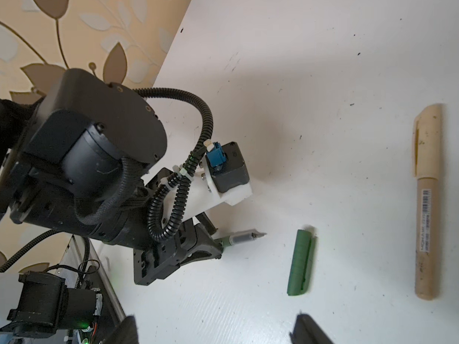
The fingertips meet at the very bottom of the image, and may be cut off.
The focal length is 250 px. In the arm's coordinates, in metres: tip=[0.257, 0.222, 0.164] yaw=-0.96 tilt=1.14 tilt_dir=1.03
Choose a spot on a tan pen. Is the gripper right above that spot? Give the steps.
Tan pen: pixel (429, 121)
Where the gripper would land: (345, 332)
Offset right in the image ≈ 0.101 m
Offset up in the image ≈ 0.134 m
Image right, in the arm's axes = (cos(yaw), sin(yaw)) = (cos(-0.96), sin(-0.96)) = (0.574, -0.819)
Image up, in the arm's axes = (-sin(yaw), cos(yaw)) = (0.819, 0.574)
Move = offset right × image right + offset up × image up = 0.101 × (0.574, -0.819) + 0.134 × (0.819, 0.574) = (0.168, -0.006) m
Goal = tip + move = (0.257, 0.222) + (0.168, -0.006) = (0.425, 0.216) m
Distance to move = √(0.168² + (-0.006)²) = 0.168 m
Lined up (within 0.02 m)? 0.168 ≥ 0.02, so no
